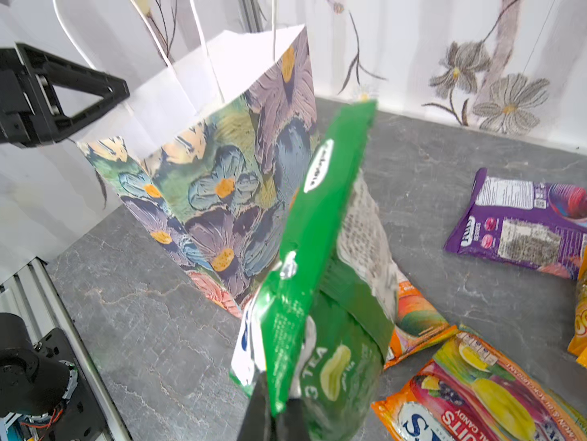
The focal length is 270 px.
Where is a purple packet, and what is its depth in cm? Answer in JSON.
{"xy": [522, 224], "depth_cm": 35.2}
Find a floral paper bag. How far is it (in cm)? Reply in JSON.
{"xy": [208, 192], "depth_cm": 22.6}
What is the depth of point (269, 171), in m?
0.275
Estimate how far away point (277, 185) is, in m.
0.295
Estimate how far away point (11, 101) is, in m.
0.202
